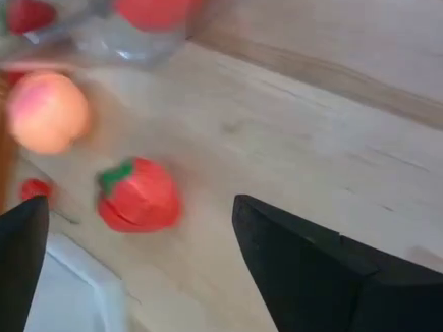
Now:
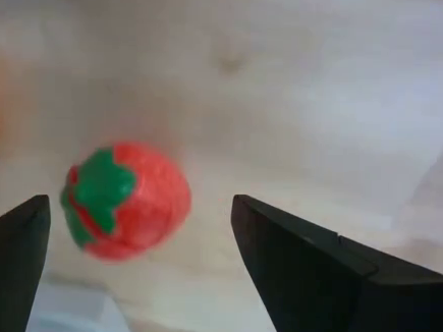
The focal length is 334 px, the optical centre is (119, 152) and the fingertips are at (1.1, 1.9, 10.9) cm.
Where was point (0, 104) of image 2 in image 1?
[98, 122]
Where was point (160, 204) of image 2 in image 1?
[151, 196]
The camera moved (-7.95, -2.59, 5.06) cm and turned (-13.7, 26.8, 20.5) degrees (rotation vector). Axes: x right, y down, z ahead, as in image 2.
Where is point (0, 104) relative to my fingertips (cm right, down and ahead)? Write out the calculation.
Same point in image 1: (98, 122)
Lens distortion: small
Corrected for the turn = (98, 122) rotated by (13.7, -26.8, -20.5) degrees = (-109, 70)
Parallax in x = -109 - 0 = -109 px
Pixels from centre = -109 - 119 = -228 px
Depth = (focal length × move right - pixels from centre × move ahead) / parallax = (334 × (-7.95) - (-228) × 5.06) / (-109) = (-2655.3 - (-1153.68)) / (-109) = -1501.62 / (-109) = 13.8 cm
Right of the camera = (x - centre x) × depth / focal length = (0 - 119) × 13.8 / 334 = -4.9 cm
Down from the camera = (y - centre y) × depth / focal length = (104 - 152) × 13.8 / 334 = -2.0 cm
From the fingertips = (right, down, depth) - fingertips = (-4.9, -2.0, 13.8) - (1.1, 1.9, 10.9) = (-6.0, -3.9, 2.9) cm
Would closing now pinch that exact spot? no
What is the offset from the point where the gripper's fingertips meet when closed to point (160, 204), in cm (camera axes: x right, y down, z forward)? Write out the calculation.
Same point in image 1: (151, 196)
Lens distortion: small
Corrected for the turn = (151, 196) rotated by (13.7, -26.8, -20.5) degrees = (-9, 131)
Parallax in x = -9 - 160 = -169 px
Pixels from centre = -9 - 119 = -128 px
Depth = (focal length × move right - pixels from centre × move ahead) / parallax = (334 × (-7.95) - (-128) × 5.06) / (-169) = (-2655.3 - (-647.68)) / (-169) = -2007.62 / (-169) = 11.9 cm
Right of the camera = (x - centre x) × depth / focal length = (160 - 119) × 11.9 / 334 = 1.5 cm
Down from the camera = (y - centre y) × depth / focal length = (204 - 152) × 11.9 / 334 = 1.9 cm
From the fingertips = (right, down, depth) - fingertips = (1.5, 1.9, 11.9) - (1.1, 1.9, 10.9) = (0.4, 0.0, 1.0) cm
Would closing now pinch that exact spot? maybe
